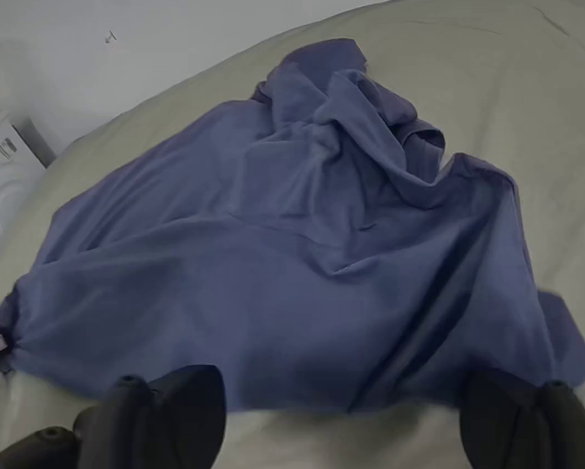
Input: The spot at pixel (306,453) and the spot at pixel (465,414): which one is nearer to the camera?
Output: The spot at pixel (465,414).
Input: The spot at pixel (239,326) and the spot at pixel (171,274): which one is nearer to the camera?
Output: The spot at pixel (239,326).
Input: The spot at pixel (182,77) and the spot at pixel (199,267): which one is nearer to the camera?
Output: The spot at pixel (199,267).
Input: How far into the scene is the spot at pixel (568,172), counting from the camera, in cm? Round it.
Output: 15 cm.
